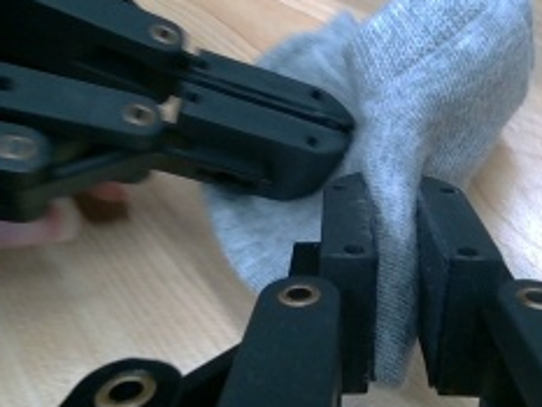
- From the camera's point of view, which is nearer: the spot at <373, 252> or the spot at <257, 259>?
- The spot at <373, 252>.
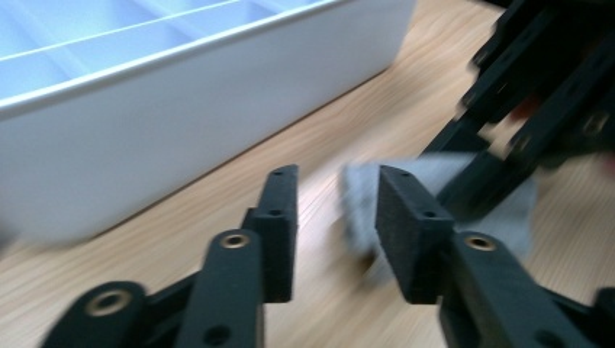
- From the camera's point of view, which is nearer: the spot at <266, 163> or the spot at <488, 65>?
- The spot at <488, 65>.
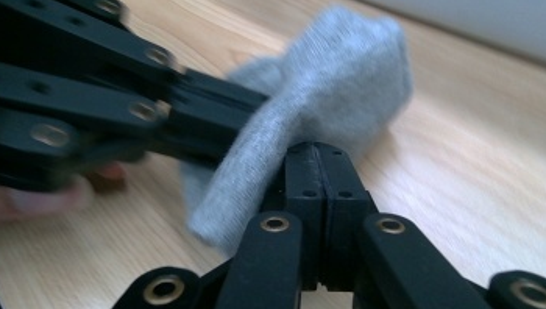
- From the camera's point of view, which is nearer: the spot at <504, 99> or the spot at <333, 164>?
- The spot at <333, 164>.
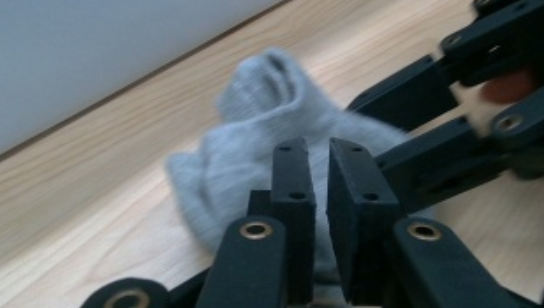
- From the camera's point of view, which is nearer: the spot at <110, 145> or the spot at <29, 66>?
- The spot at <29, 66>.
